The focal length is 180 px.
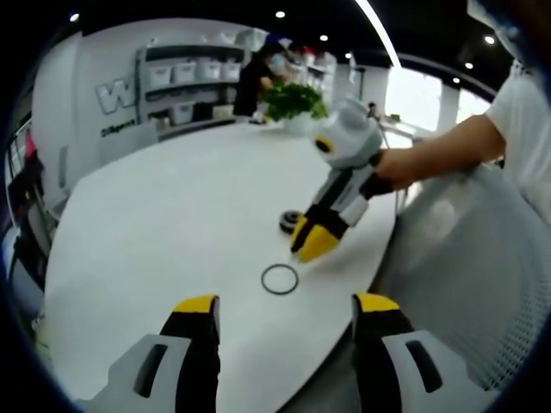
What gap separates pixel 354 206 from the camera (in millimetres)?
181

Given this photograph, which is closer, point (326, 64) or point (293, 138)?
point (293, 138)

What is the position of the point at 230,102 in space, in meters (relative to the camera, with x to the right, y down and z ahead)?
(-0.839, -1.792, 2.546)

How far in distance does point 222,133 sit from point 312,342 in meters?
1.05

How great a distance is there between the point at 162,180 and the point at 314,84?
4.09 m

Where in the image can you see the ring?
(280, 280)

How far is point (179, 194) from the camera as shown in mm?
372

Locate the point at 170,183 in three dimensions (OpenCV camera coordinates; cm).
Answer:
(-29.5, -7.5, 41.9)

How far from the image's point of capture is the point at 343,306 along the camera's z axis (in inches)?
7.07

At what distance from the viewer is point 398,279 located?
21.1 centimetres

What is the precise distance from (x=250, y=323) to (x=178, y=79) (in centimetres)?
231.1

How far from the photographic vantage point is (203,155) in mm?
606

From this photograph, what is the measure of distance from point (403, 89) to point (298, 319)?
17.732 feet

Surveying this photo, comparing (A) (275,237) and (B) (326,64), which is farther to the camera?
(B) (326,64)

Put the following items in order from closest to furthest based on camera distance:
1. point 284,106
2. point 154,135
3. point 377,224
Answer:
point 377,224 → point 284,106 → point 154,135

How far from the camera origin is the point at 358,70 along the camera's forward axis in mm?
1500

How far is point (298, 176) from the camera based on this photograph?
17.81 inches

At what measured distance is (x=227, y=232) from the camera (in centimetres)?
27.6
